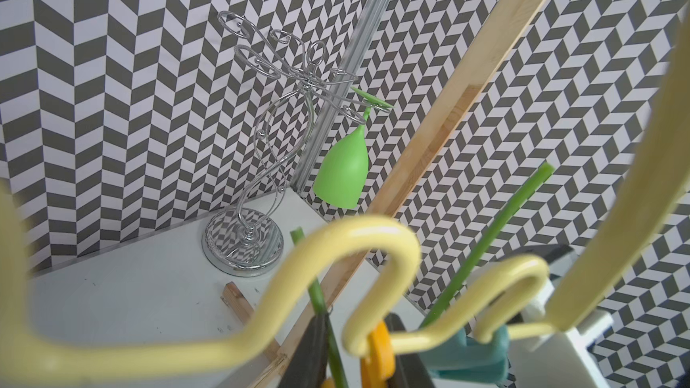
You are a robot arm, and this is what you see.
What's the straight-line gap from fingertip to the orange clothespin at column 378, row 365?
about 29 mm

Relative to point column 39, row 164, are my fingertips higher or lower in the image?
lower

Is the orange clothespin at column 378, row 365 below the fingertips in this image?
yes

